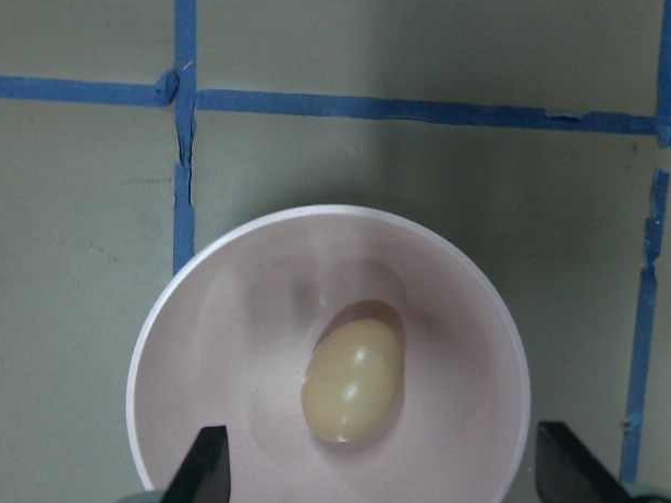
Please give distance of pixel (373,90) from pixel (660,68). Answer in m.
About 0.145 m

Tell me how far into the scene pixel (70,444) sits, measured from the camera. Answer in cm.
About 25.5 cm

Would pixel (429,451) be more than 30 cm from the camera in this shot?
No

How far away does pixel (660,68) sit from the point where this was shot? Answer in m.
About 0.251 m

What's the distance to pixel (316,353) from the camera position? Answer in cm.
About 23.4 cm

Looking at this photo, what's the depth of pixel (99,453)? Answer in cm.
About 25.7 cm

